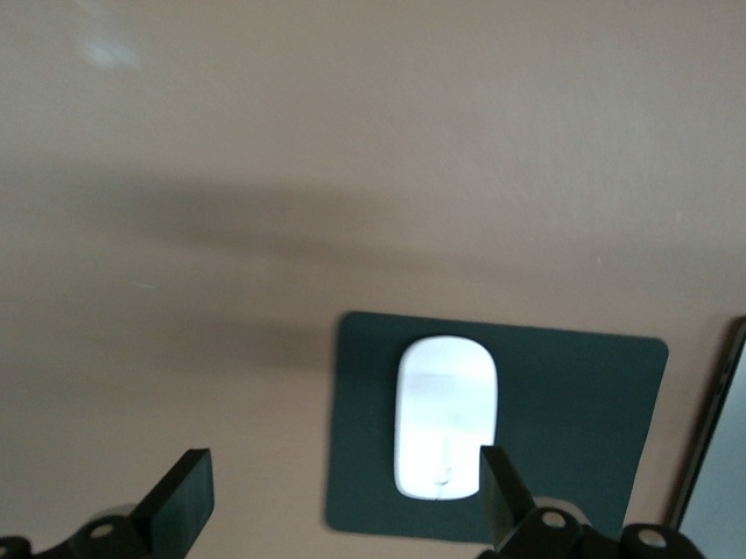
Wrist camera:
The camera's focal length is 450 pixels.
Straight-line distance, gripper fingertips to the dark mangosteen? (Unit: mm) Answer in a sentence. I don't see the dark mangosteen anywhere in the frame.
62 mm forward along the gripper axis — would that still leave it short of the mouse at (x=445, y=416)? Yes
